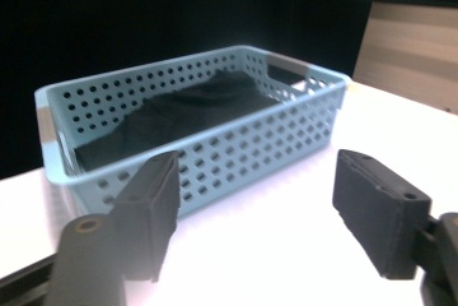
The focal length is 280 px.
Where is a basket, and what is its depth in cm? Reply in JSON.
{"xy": [229, 154], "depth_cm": 24.5}
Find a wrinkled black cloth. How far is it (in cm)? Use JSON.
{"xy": [181, 112], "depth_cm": 36.7}
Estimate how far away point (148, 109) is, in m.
0.38
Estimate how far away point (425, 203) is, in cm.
6.7
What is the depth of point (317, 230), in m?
0.24
